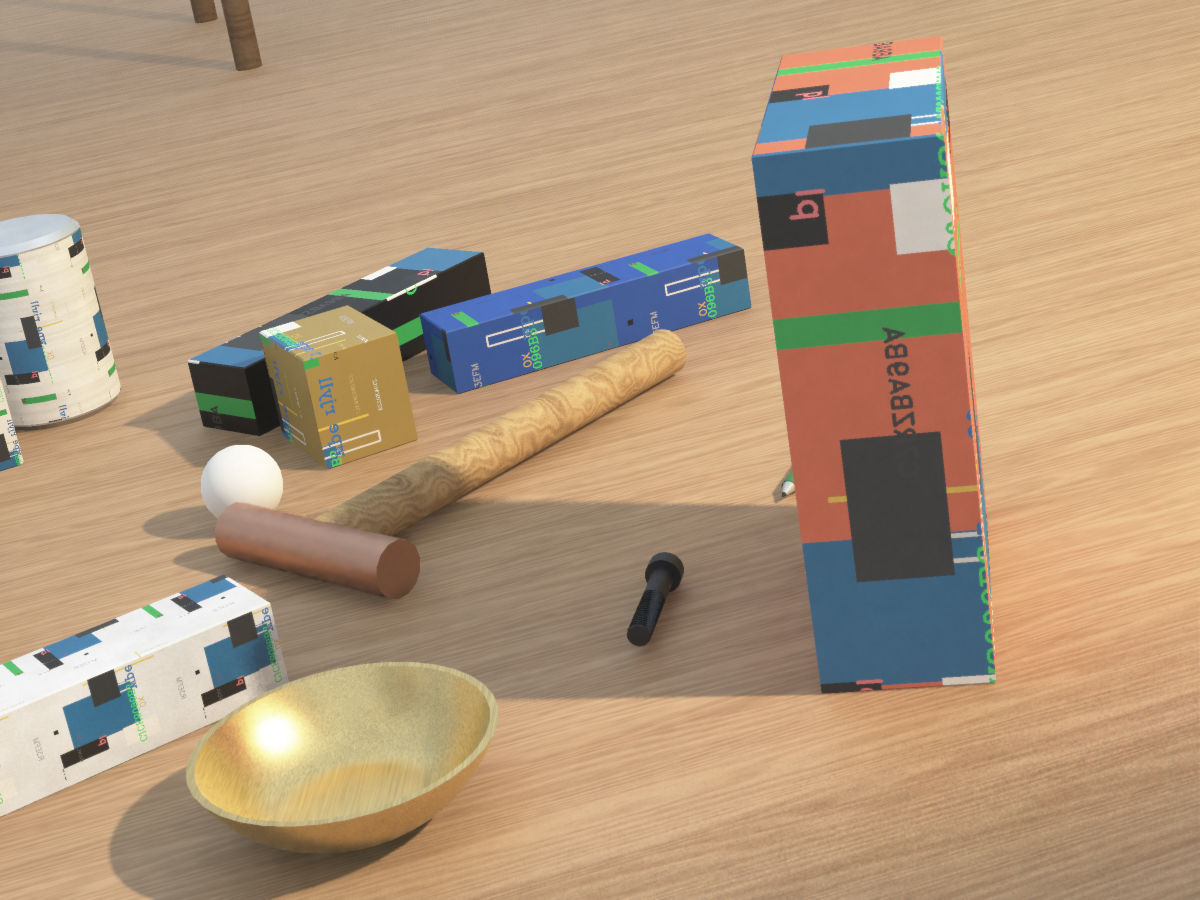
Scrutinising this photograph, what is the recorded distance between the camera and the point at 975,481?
29.17 inches

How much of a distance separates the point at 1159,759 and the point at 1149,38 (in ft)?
3.613

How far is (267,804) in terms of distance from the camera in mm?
760

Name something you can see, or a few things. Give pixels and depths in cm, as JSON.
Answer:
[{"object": "box", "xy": [877, 365], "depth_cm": 72.9}, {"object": "bolt", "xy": [654, 595], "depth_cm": 85.7}]

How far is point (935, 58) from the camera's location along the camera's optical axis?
0.799 meters

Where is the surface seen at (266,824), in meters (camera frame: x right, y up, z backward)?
(-0.112, -0.125, -0.700)

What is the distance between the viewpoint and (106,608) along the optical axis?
37.79 inches

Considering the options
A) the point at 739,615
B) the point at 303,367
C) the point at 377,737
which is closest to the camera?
the point at 377,737

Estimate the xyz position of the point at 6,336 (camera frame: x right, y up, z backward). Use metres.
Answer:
(-0.336, 0.064, -1.185)

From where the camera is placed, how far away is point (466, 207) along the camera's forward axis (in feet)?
5.008

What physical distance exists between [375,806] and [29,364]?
533 mm

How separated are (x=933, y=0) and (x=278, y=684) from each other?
1.307 m

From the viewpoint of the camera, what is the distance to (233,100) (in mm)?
2044

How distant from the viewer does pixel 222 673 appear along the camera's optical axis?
83.5cm

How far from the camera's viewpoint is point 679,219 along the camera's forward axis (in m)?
1.410

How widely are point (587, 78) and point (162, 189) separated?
399 mm

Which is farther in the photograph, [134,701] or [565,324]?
[565,324]

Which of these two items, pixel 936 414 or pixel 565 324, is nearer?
pixel 936 414
